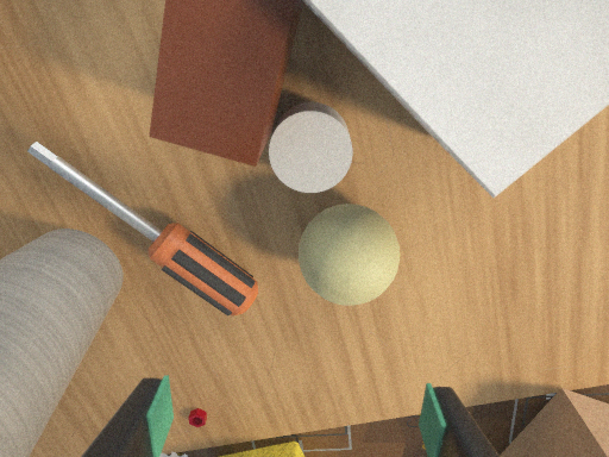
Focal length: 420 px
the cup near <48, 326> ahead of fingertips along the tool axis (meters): 0.034
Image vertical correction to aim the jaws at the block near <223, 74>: up
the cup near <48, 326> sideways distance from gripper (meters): 0.090 left
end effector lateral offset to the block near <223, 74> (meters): 0.022 left
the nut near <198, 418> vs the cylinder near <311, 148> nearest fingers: cylinder
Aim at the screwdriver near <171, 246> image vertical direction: up
